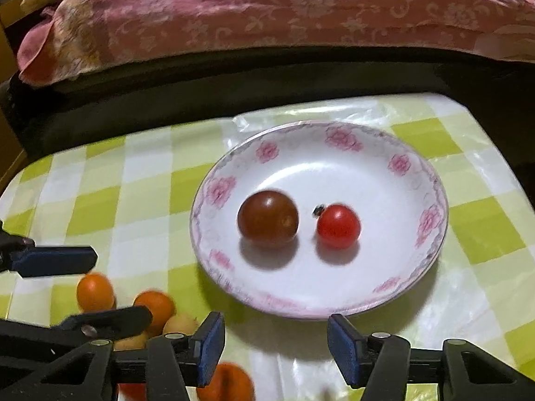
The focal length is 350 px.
Question: Would the small orange at (95, 294) mostly fit inside a crop of the image's left half?
Answer: yes

Question: If I put my fingers on the left side of the small orange at (95, 294), from the camera's view, are they between the small orange at (95, 294) and the dark tomato at (268, 214)?
Answer: no

